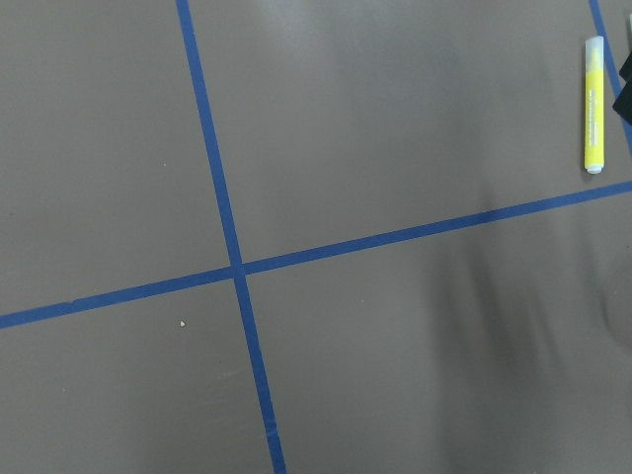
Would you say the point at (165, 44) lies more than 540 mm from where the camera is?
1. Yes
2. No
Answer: 2
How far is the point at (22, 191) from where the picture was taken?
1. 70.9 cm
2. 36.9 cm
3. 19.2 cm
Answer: 2
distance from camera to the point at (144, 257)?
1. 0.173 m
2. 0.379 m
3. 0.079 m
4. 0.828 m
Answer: 2
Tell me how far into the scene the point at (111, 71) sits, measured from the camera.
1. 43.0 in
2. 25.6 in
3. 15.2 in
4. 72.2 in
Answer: 3
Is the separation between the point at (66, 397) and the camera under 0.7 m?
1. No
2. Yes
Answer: 2
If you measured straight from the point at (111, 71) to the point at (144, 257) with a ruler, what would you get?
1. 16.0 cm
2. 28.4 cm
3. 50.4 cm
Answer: 1
